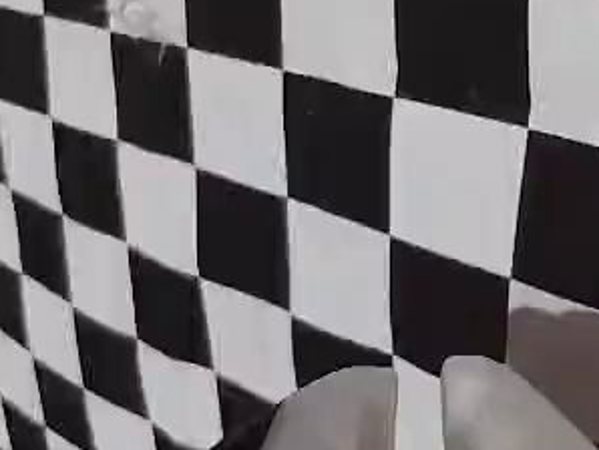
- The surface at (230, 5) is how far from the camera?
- The depth of the surface at (230, 5) is 16.1 cm.
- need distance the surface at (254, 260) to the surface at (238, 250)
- In the real scene, the surface at (254, 260) and the surface at (238, 250) are separated by 0.4 cm, point to point.
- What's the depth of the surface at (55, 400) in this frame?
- From the lens, the surface at (55, 400) is about 24.3 cm away.
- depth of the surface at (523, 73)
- The surface at (523, 73) lies at roughly 13.1 cm from the camera.
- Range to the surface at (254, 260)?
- The distance from the camera to the surface at (254, 260) is 17.7 cm.
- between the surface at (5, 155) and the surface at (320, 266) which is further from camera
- Between the surface at (320, 266) and the surface at (5, 155), the one that lies farther from the camera is the surface at (5, 155).
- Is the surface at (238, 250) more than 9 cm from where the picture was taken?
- Yes
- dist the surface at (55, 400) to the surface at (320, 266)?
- The distance separating the surface at (55, 400) and the surface at (320, 266) is roughly 10.2 cm.
